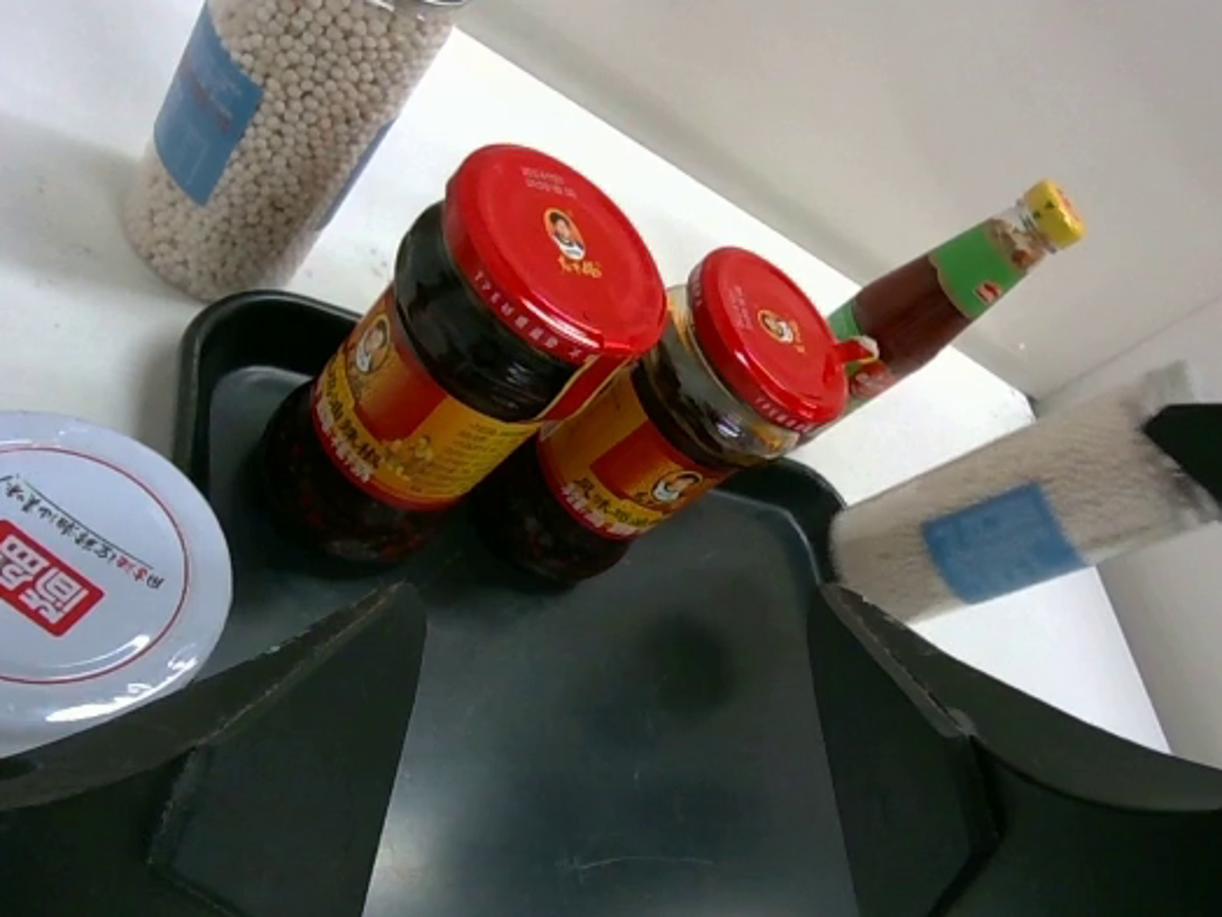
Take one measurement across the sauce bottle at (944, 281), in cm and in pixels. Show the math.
Actual size ≈ 4.0 cm
Edge pixels: (926, 254), (971, 323)
Apparent size = sqrt((971 - 926)^2 + (323 - 254)^2) = 82 px
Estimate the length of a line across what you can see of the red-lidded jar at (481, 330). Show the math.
Actual size ≈ 14.2 cm
Edge pixels: (285, 527), (609, 202)
Apparent size = sqrt((609 - 285)^2 + (527 - 202)^2) = 459 px
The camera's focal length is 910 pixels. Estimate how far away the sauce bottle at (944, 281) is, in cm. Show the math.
Depth = focal length * actual size / apparent size = 910 * 4.0 / 82 = 44.4 cm
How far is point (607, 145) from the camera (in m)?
0.559
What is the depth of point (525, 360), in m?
0.222
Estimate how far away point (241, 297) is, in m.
0.296
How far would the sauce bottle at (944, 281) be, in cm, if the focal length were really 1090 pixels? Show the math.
Depth = focal length * actual size / apparent size = 1090 * 4.0 / 82 = 53.2 cm
